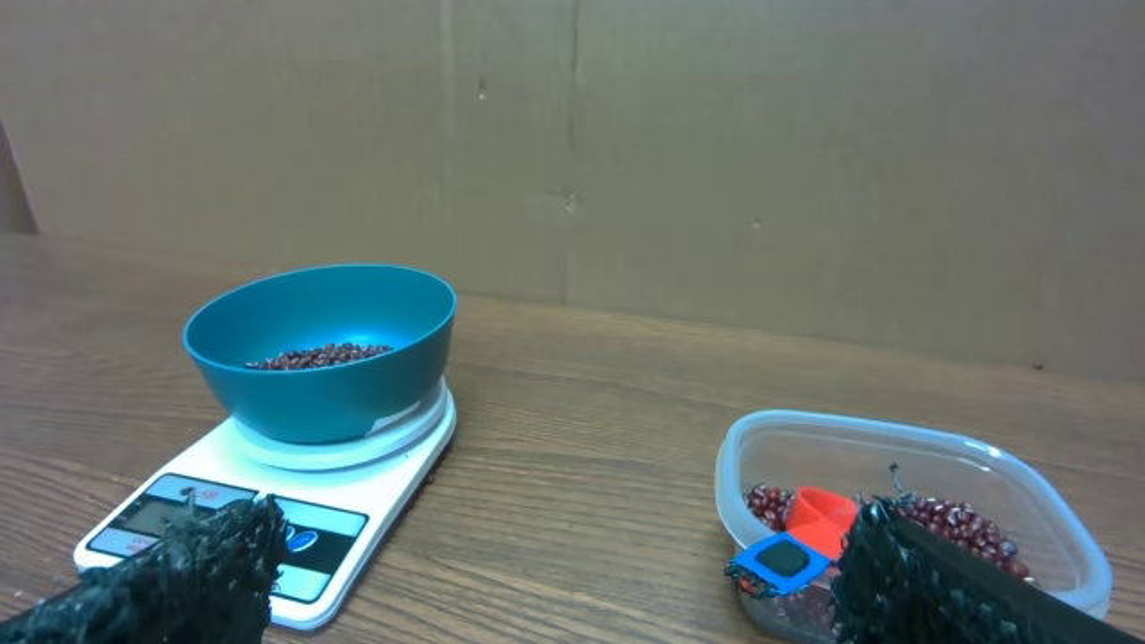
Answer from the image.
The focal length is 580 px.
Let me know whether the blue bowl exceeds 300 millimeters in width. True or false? false
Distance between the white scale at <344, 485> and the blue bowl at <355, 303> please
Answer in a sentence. The Euclidean distance from the white scale at <344, 485> to the blue bowl at <355, 303> measures 163 millimeters.
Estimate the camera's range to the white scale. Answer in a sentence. From where the picture was taken, the white scale is about 345 millimeters away.
